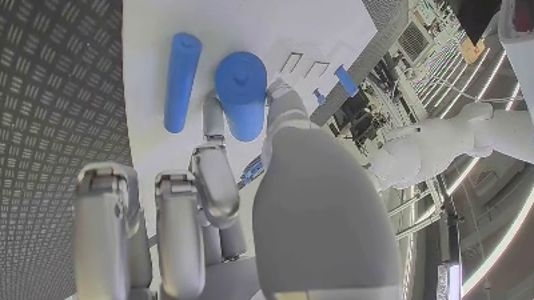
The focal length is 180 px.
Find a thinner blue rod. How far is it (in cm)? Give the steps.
Pixel: (182, 83)
Opposite edges: (175, 133), (187, 33)
Span in the image = sqrt((187 - 175)^2 + (133 - 33)^2) = 101 px
True span: about 4.9 cm
Depth = focal length * true span / span in the image = 180 * 4.9 / 101 = 8.7 cm
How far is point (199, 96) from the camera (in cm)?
12.3
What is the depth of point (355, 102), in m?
1.688
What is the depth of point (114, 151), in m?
0.106
